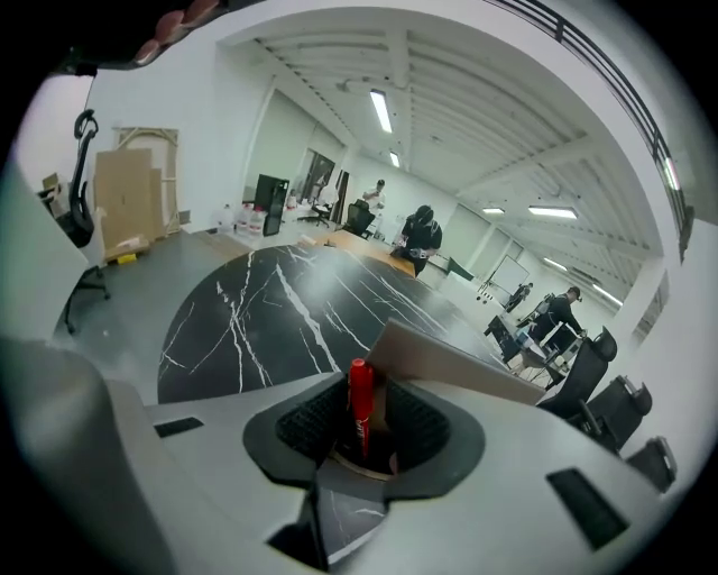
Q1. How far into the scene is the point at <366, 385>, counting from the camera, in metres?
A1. ~0.101 metres

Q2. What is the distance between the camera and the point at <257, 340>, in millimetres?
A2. ~229 millimetres

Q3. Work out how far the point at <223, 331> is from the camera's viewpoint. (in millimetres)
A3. ~213 millimetres

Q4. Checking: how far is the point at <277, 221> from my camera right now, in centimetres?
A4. ~292.7 centimetres

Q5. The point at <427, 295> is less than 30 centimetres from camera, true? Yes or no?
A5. no

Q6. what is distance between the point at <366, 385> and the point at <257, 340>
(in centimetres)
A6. ~20.9 centimetres

